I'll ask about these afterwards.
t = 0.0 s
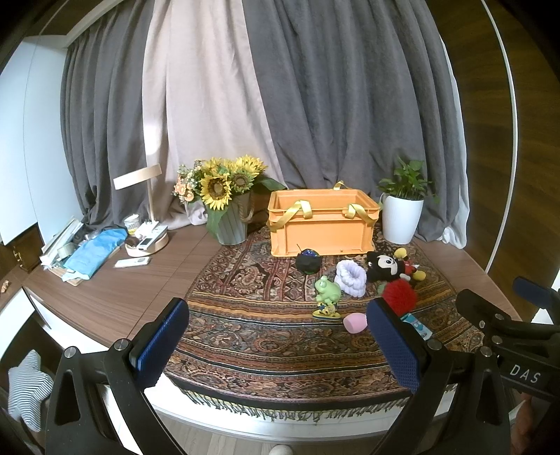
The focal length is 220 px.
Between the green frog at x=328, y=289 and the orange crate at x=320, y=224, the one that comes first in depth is the green frog.
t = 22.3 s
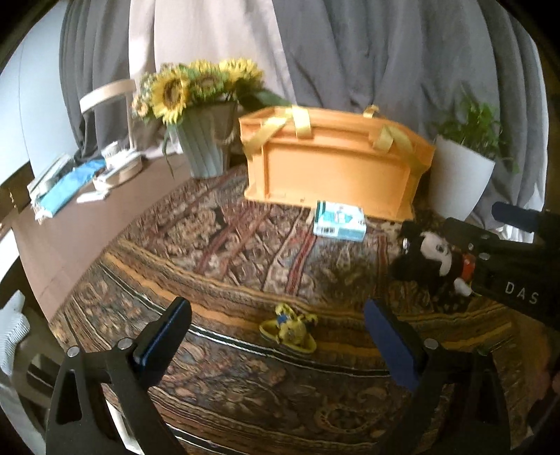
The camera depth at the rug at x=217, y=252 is 273 mm.
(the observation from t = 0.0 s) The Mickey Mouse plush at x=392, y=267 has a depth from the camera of 447 mm.
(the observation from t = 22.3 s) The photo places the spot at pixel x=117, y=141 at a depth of 546 mm.
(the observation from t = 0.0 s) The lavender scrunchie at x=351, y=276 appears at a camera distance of 424 mm.
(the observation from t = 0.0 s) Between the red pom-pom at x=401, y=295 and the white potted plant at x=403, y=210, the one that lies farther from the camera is the white potted plant.
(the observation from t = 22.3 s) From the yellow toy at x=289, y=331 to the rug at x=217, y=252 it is 153 mm.
